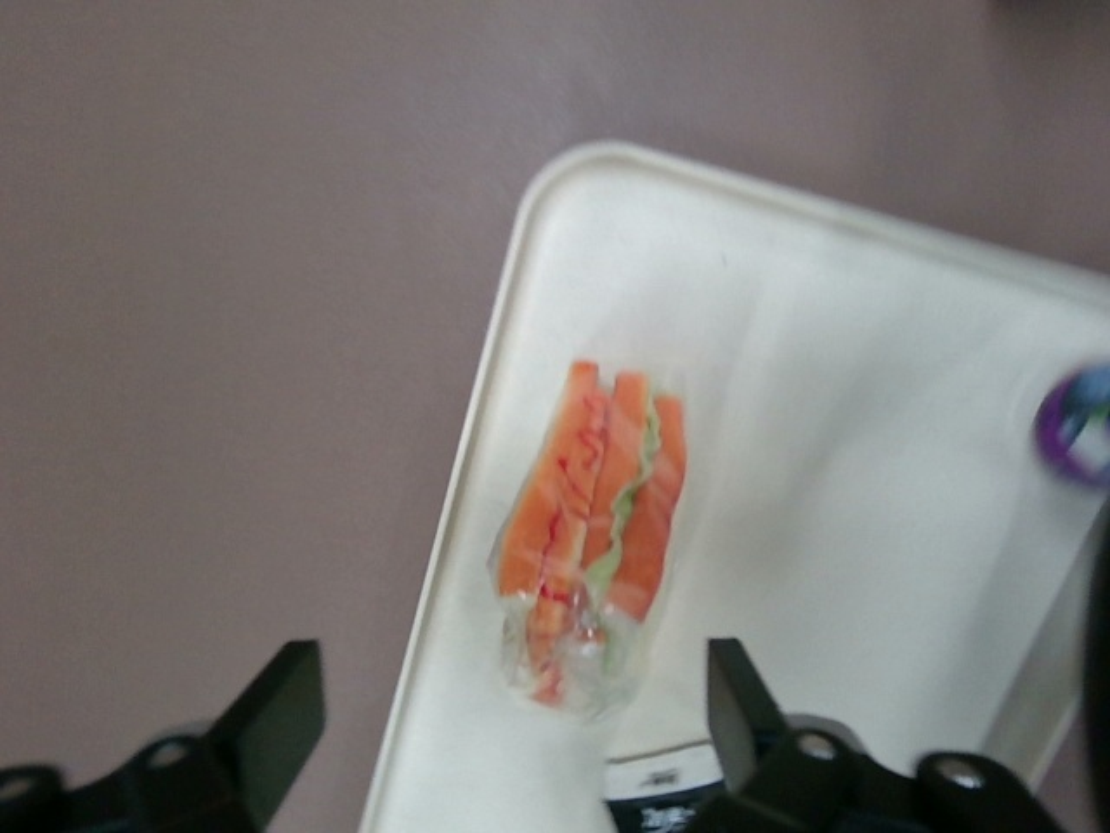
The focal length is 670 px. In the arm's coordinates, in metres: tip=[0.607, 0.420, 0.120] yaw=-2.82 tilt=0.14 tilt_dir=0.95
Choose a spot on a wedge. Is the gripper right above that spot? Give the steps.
Wedge: at (597, 523)
Where the gripper would land: (566, 506)
Gap right in the picture ≈ 0.010 m
Gap up in the picture ≈ -0.007 m
Picture right, in the arm's axes = (cos(yaw), sin(yaw)) = (cos(-2.82), sin(-2.82)) = (-0.949, -0.316)
Picture up, in the arm's axes = (-sin(yaw), cos(yaw)) = (0.316, -0.949)
Move = gap right · picture right + gap up · picture up = 0.010 · (-0.949, -0.316) + (-0.007) · (0.316, -0.949) = (-0.012, 0.003) m
Target = tip + move = (0.607, 0.420) + (-0.012, 0.003) = (0.595, 0.423) m
Distance to move = √((-0.012)² + 0.003²) = 0.012 m
Lined up (within 0.02 m)? 0.012 < 0.02, so yes
